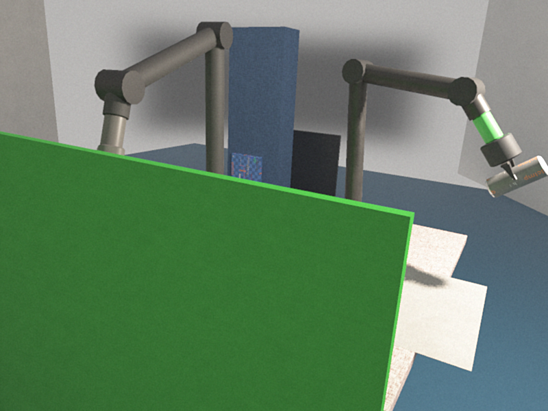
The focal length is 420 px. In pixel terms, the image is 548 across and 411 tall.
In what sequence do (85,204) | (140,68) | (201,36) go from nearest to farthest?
(85,204) → (140,68) → (201,36)

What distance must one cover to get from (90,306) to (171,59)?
620 mm

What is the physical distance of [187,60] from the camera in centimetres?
111.8

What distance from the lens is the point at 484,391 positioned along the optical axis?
5.684 feet

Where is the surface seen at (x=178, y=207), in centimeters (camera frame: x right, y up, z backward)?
(-15.7, -0.4, -69.4)

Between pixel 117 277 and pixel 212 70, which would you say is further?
pixel 212 70

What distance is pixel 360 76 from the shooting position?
1.223 meters

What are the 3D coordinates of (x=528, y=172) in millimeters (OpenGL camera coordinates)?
(613, 78, -1018)

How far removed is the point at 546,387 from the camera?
1.774 m

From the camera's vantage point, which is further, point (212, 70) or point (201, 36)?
point (212, 70)

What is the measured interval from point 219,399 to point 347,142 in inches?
33.21

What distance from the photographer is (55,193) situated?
34.06 inches

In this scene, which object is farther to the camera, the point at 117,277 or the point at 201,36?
the point at 201,36

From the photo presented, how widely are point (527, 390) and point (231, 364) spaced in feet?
5.268

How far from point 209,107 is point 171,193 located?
2.130ft

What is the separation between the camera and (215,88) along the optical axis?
1261 millimetres

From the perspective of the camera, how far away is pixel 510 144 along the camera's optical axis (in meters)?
1.025

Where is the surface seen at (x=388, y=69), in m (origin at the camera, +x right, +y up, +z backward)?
(0.322, 0.381, -1.183)

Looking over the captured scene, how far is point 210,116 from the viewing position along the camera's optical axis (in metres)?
1.287

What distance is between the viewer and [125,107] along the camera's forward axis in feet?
3.123

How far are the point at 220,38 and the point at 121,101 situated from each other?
1.314 feet

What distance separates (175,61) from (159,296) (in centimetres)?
61.5

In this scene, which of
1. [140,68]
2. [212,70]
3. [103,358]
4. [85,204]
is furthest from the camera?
[212,70]
